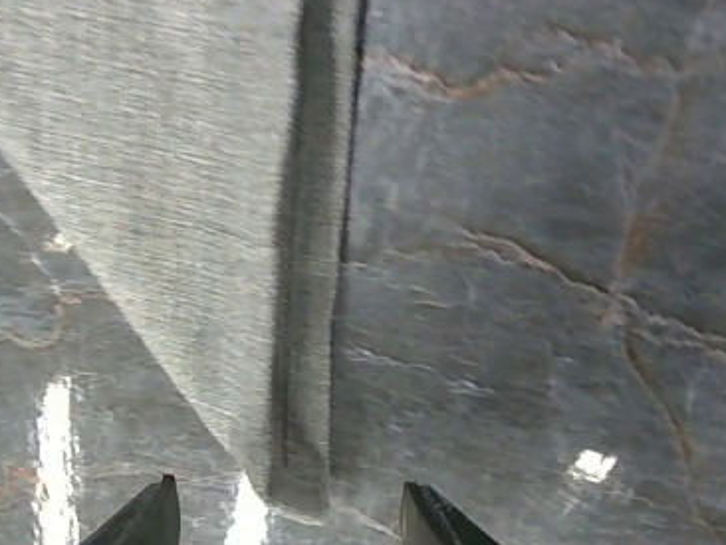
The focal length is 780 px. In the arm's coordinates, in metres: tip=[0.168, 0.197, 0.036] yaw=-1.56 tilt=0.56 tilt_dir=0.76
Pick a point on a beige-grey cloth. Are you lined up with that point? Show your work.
Beige-grey cloth: pixel (155, 62)
Where the gripper would land: (337, 435)
Gap right in the image ≈ -0.037 m
Gap up in the image ≈ 0.075 m
Image right, in the arm's axes = (cos(yaw), sin(yaw)) = (cos(-1.56), sin(-1.56)) = (0.011, -1.000)
Image up, in the arm's axes = (-sin(yaw), cos(yaw)) = (1.000, 0.011)
Move = gap right × image right + gap up × image up = -0.037 × (0.011, -1.000) + 0.075 × (1.000, 0.011) = (0.075, 0.038) m
New position = tip + move = (0.168, 0.197) + (0.075, 0.038) = (0.243, 0.235) m
Distance to move = √(0.075² + 0.038²) = 0.084 m
Lined up (within 0.02 m)? 0.084 ≥ 0.02, so no
